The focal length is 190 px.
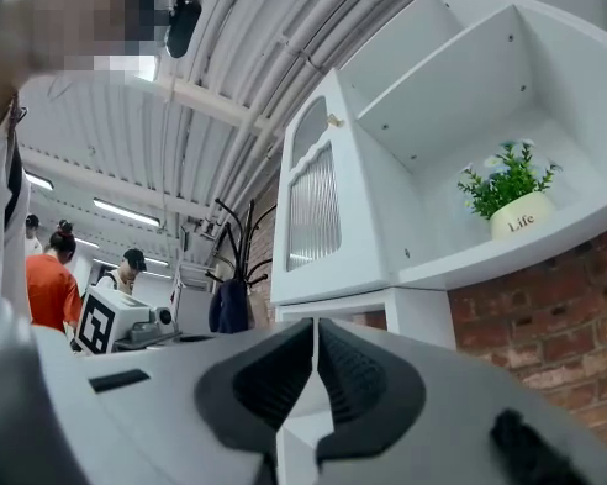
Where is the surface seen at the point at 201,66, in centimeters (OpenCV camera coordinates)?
(-87.6, -143.0, 105.3)

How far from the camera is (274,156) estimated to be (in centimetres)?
158.9

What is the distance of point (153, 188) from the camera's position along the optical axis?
8.296ft

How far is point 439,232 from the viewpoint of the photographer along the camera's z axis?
1.182 feet

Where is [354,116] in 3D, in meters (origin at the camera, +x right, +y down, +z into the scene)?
(0.107, -0.267, 0.336)

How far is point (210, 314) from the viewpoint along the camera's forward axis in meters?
0.604

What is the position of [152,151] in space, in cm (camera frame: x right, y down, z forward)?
(-194.8, -111.2, 185.3)

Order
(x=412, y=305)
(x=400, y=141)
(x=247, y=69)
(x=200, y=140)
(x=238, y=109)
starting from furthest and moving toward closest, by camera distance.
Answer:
1. (x=200, y=140)
2. (x=238, y=109)
3. (x=247, y=69)
4. (x=400, y=141)
5. (x=412, y=305)

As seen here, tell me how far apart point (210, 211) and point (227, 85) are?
1577mm

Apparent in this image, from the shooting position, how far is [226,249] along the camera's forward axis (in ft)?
9.604

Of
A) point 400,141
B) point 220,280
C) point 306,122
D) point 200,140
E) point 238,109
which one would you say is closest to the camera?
point 400,141

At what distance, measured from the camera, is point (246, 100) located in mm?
1413

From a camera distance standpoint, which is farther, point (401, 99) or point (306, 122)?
point (306, 122)

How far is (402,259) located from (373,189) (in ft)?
0.360

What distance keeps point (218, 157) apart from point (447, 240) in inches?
94.57

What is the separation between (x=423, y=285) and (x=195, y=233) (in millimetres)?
3859

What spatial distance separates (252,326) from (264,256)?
0.840 meters

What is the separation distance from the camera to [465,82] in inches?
7.91

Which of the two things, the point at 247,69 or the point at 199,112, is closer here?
the point at 247,69

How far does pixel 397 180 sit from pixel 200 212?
3.286m

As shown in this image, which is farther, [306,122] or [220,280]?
[220,280]

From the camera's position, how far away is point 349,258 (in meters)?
0.245

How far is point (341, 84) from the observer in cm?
39.8
